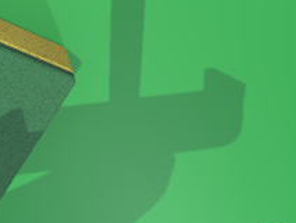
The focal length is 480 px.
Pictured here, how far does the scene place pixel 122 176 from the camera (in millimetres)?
330

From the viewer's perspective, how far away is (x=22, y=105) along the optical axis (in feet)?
0.767

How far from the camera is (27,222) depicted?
33.0 cm

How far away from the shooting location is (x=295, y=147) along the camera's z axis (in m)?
0.365

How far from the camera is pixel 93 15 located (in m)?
0.253

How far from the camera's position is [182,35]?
10.88 inches
